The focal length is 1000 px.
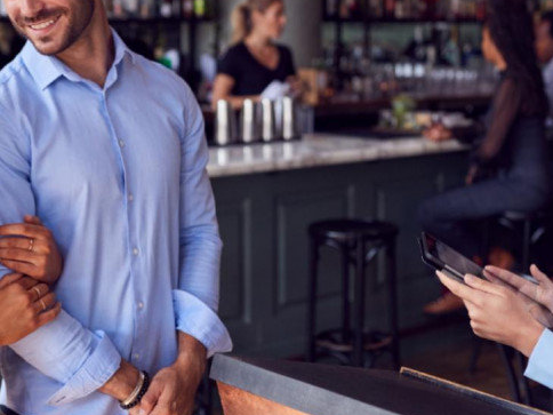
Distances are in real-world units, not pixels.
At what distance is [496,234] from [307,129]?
1.10m

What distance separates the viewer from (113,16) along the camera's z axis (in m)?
6.52

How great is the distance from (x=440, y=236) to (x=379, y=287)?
0.38 meters

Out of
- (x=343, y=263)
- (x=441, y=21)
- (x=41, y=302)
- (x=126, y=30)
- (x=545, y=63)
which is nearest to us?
(x=41, y=302)

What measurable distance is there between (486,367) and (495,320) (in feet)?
11.7

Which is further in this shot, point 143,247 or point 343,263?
point 343,263

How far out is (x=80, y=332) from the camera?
1638 millimetres

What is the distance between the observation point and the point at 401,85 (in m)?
7.61

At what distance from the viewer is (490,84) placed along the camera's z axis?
8.27 meters

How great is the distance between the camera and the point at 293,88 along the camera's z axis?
209 inches

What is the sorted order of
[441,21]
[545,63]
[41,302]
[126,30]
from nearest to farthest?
1. [41,302]
2. [545,63]
3. [126,30]
4. [441,21]

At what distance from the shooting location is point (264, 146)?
14.7 feet

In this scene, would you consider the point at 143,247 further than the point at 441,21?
No

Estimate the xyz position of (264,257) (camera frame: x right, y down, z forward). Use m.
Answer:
(-0.05, 0.21, 4.23)

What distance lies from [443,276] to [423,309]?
3.61 m

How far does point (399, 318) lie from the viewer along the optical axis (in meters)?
4.83

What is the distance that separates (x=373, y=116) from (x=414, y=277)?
250 cm

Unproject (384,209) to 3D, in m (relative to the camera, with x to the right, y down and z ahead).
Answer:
(0.51, 0.01, 4.69)

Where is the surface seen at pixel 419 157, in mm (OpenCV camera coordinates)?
(691, -242, 4802)

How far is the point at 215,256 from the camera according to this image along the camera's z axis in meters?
1.88

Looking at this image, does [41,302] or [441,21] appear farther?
[441,21]

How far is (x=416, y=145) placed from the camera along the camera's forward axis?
4.63 meters

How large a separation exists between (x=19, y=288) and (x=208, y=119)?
10.3 ft
